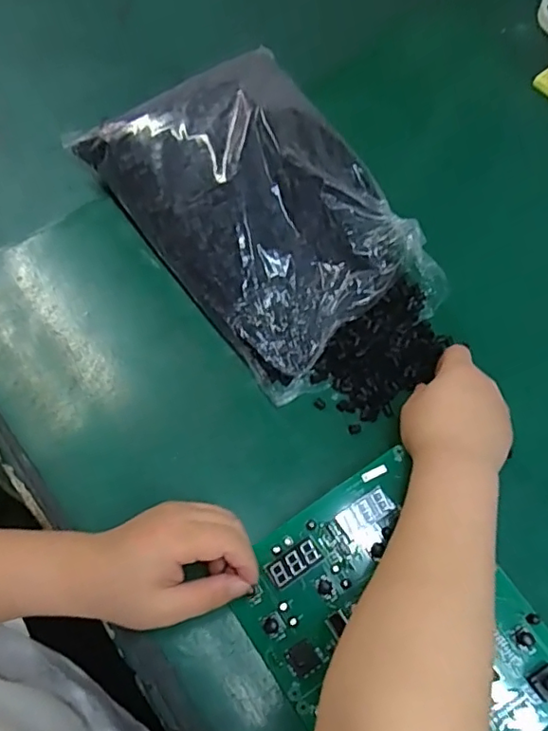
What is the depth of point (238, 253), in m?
0.43
